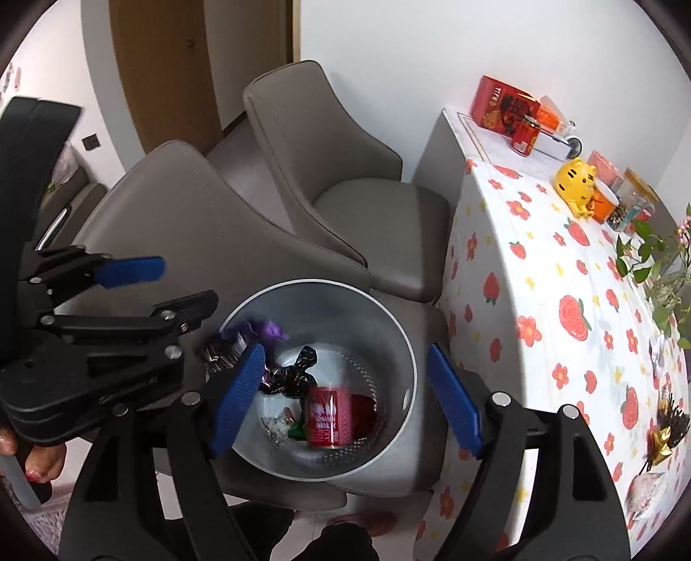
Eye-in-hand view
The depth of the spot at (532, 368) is 251 mm.
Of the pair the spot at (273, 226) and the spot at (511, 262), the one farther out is the spot at (273, 226).
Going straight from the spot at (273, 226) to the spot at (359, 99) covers 583 mm.
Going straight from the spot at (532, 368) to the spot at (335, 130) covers 783 mm.
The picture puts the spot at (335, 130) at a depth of 728 mm.
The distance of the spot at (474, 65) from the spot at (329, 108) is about 487 mm.
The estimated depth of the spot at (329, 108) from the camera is 677 mm.
